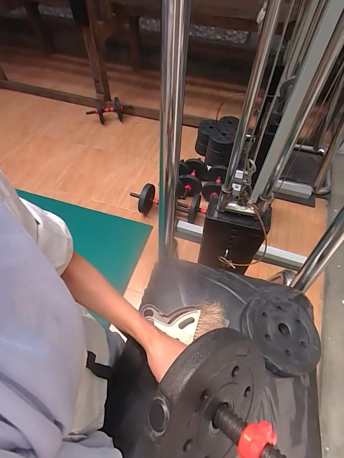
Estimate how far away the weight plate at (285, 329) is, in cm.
59.9
